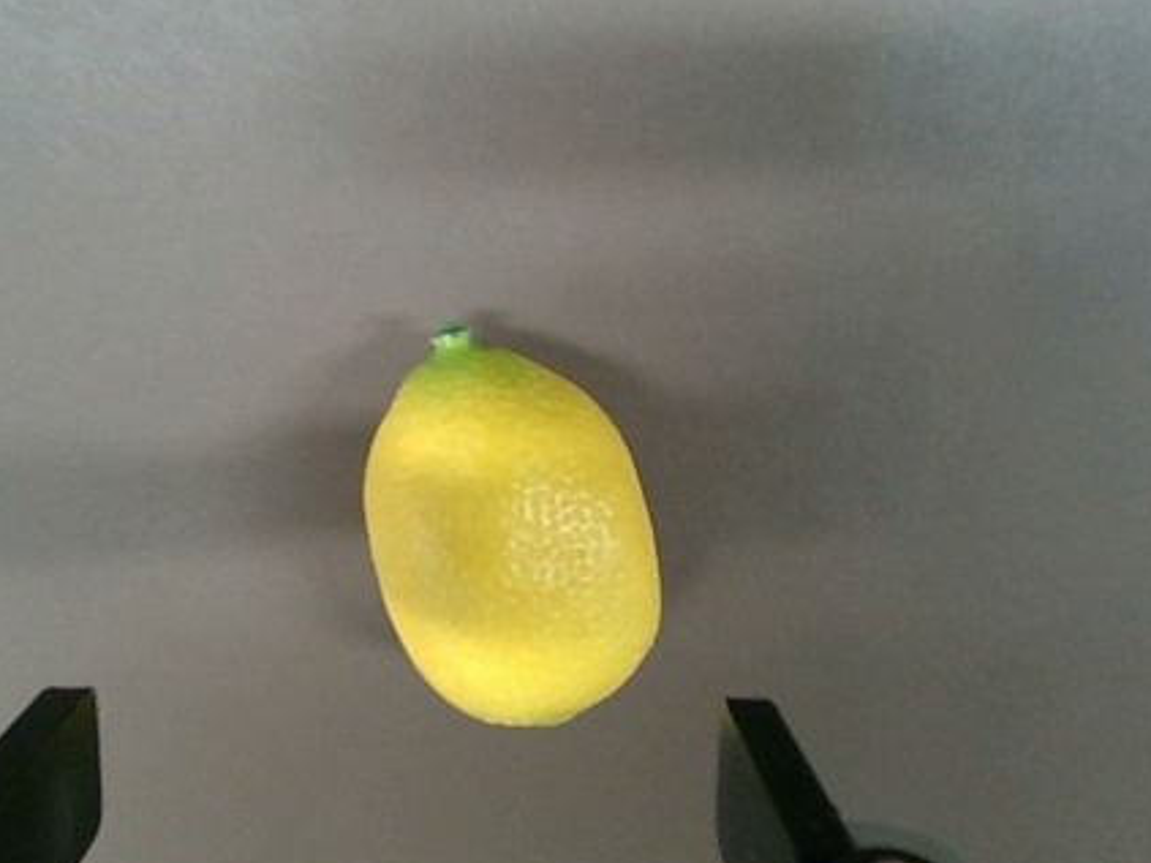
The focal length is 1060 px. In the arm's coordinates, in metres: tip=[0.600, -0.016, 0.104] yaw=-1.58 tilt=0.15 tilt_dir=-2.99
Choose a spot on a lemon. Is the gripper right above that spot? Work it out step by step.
Lemon: at (507, 515)
Going straight down, the gripper lands at: (419, 585)
Offset right in the picture ≈ 0.018 m
Offset up in the picture ≈ 0.015 m
Picture right, in the arm's axes = (cos(yaw), sin(yaw)) = (cos(-1.58), sin(-1.58)) = (-0.009, -1.000)
Picture up, in the arm's axes = (-sin(yaw), cos(yaw)) = (1.000, -0.009)
Move = offset right · picture right + offset up · picture up = 0.018 · (-0.009, -1.000) + 0.015 · (1.000, -0.009) = (0.015, -0.018) m
Target = tip + move = (0.600, -0.016) + (0.015, -0.018) = (0.615, -0.034) m
Length of the move = √(0.015² + (-0.018)²) = 0.023 m
Lined up (within 0.02 m)? 0.023 ≥ 0.02, so no
